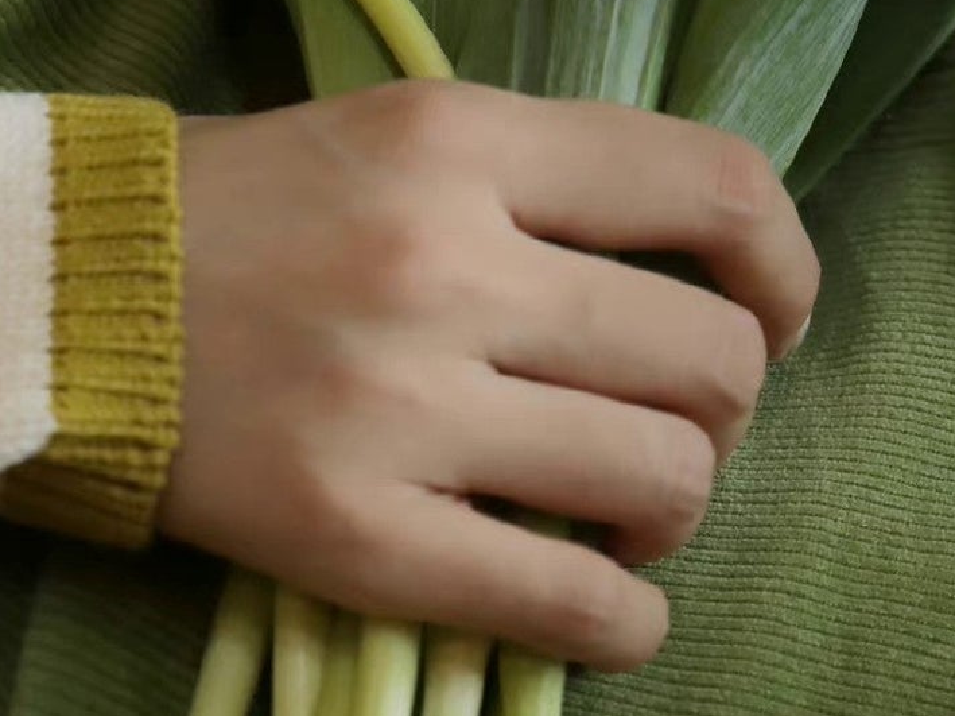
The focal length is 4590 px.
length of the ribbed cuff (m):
0.063
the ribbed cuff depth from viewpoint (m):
0.664
